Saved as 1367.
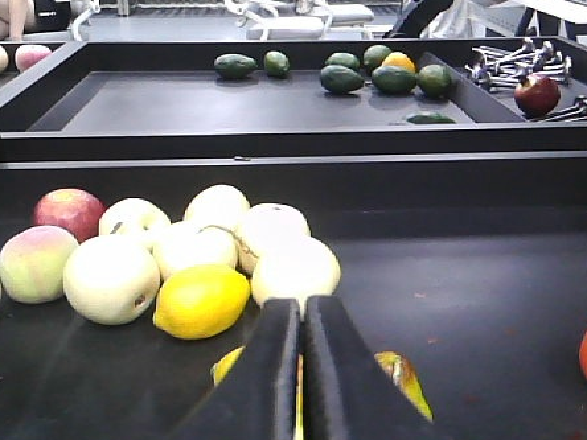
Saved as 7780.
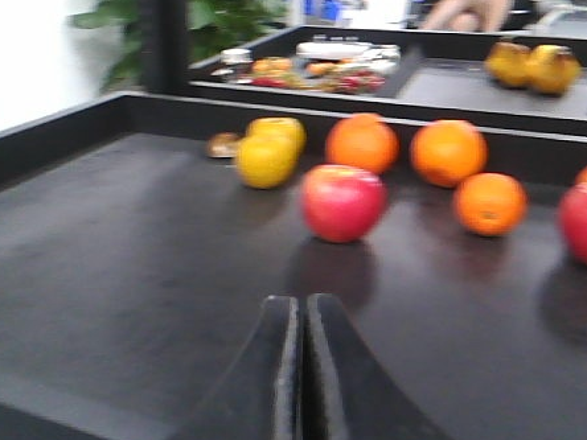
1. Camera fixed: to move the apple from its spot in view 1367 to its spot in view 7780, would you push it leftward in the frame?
no
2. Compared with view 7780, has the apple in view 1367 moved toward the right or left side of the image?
left
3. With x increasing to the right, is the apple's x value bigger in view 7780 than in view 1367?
yes
